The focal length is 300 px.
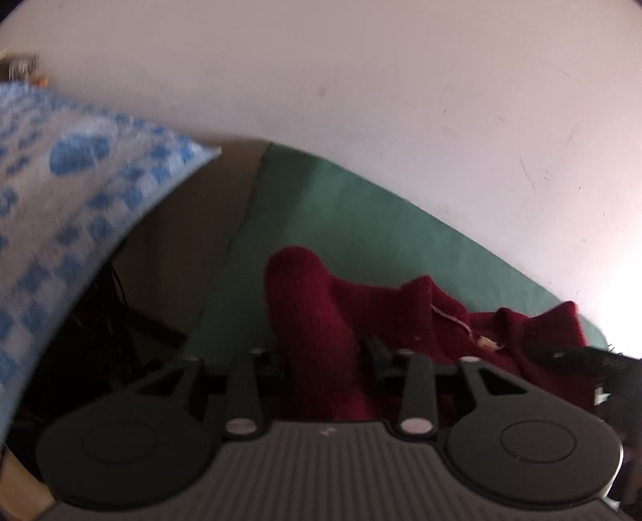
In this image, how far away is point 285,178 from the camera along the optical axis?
0.993ft

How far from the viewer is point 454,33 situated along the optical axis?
22.7 centimetres

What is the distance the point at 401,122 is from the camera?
0.314 m

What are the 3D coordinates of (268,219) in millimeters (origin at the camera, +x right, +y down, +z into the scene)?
(-53, -40, 249)

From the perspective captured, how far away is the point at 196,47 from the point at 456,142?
0.338 metres

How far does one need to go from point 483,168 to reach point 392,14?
223 millimetres

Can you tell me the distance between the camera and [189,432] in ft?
0.176

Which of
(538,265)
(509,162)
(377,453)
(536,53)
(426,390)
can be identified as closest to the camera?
(377,453)

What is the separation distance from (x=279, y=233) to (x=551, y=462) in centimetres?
22.7

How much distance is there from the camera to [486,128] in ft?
0.985

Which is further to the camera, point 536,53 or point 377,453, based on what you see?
point 536,53

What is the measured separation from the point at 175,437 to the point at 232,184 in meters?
0.384

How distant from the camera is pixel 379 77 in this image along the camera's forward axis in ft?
0.915

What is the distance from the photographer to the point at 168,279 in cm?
52.1

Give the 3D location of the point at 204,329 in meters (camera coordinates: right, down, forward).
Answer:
(-0.076, 0.037, 0.166)

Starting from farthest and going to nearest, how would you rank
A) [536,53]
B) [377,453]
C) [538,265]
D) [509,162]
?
[538,265], [509,162], [536,53], [377,453]

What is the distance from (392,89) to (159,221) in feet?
1.330

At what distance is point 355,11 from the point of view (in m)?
0.227

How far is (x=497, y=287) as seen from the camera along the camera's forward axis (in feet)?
1.184

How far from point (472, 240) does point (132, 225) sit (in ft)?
1.381

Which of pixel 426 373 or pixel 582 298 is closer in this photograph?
pixel 426 373

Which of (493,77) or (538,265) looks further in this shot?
(538,265)

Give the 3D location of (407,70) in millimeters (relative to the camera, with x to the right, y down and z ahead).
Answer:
(83, -216, 269)
